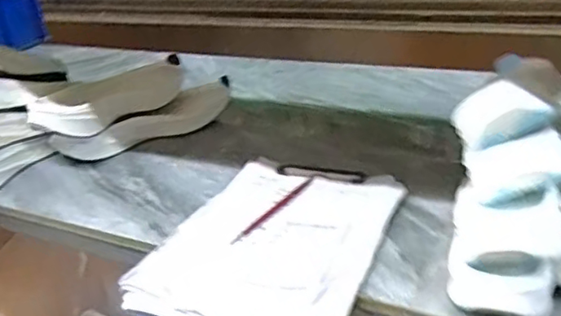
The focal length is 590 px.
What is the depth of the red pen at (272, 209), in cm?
70.0
